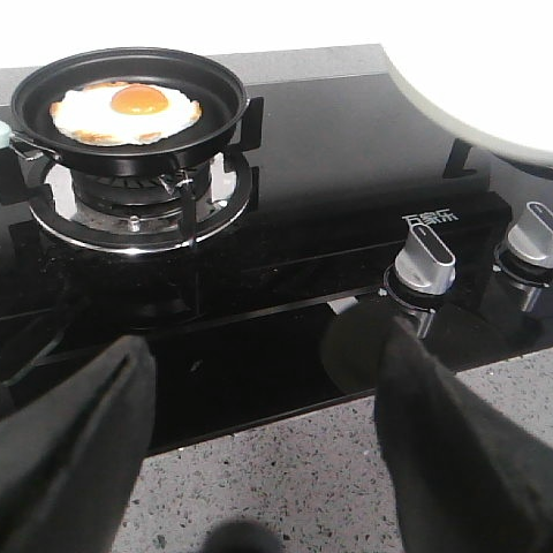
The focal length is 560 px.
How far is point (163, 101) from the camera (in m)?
0.428
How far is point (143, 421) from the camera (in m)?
0.108
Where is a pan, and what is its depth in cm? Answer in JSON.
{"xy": [199, 77], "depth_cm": 45.7}
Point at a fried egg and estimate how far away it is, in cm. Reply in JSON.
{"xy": [107, 114], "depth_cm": 41.4}
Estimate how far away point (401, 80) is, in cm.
32.0
